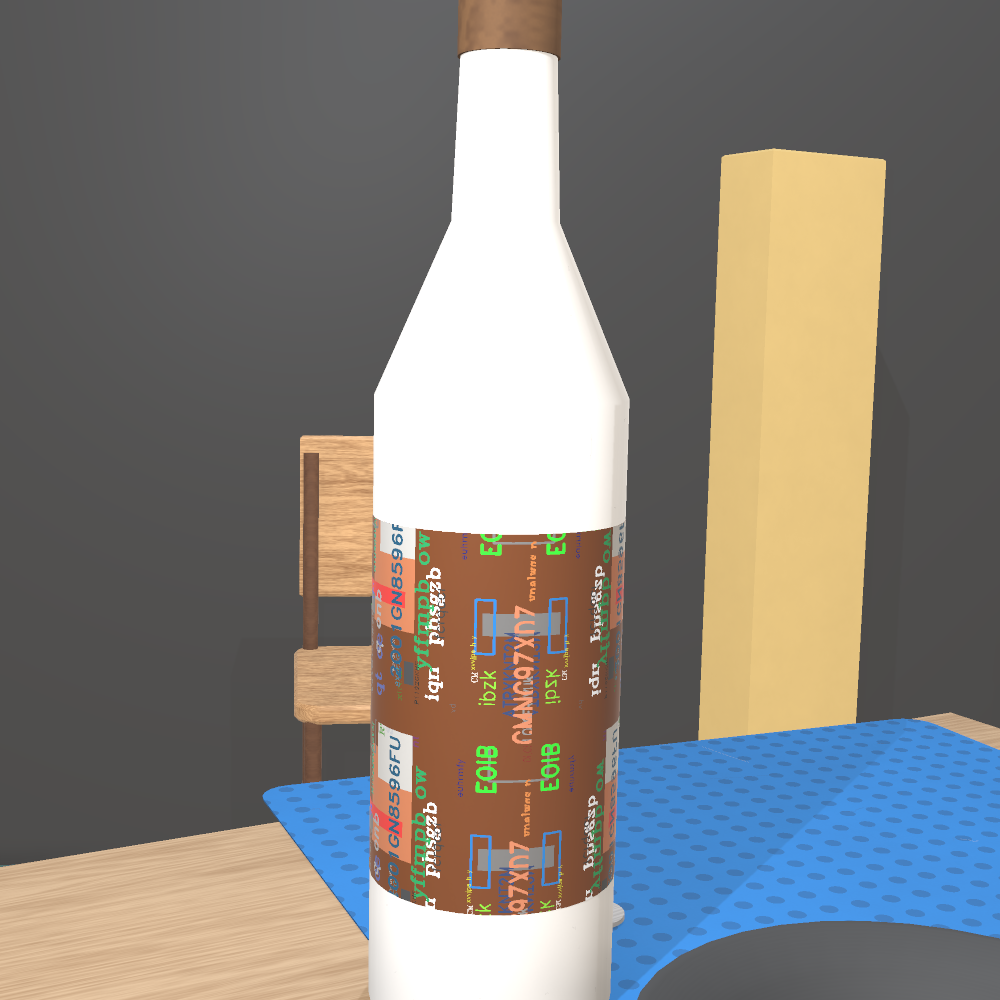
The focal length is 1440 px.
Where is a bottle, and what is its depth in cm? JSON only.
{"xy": [498, 572], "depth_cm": 39.8}
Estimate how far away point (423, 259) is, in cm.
274.1
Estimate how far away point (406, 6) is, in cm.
267.7
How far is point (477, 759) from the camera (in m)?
0.41
